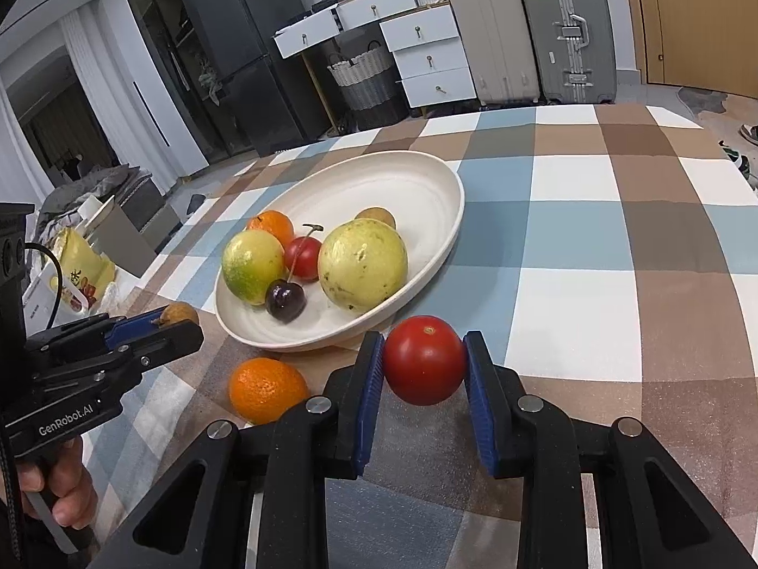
Which is farther out, the cherry tomato @ (422, 354) or the dark cherry @ (284, 300)? Answer: dark cherry
how wide the cherry tomato @ (422, 354) is? [inches] Leave out the unit. Answer: 1.1
The orange @ (262, 386) is how far from the camera? [inches] Leave out the unit. Answer: 6.1
Looking at this photo, what's the depth of the cream plate? [inches] Leave out the unit. Answer: 12.2
